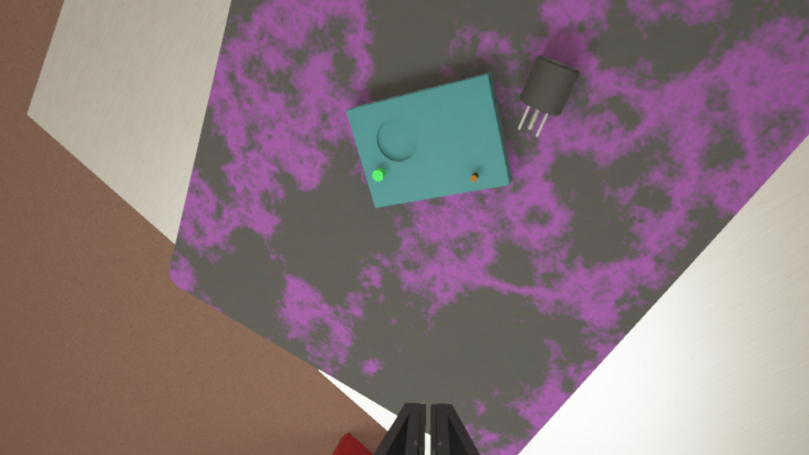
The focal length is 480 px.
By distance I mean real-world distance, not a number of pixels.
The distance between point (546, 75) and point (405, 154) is 4in.
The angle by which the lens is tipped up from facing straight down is 28 deg.
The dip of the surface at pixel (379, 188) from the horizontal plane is 0 deg.
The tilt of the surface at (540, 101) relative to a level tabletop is 2 deg.
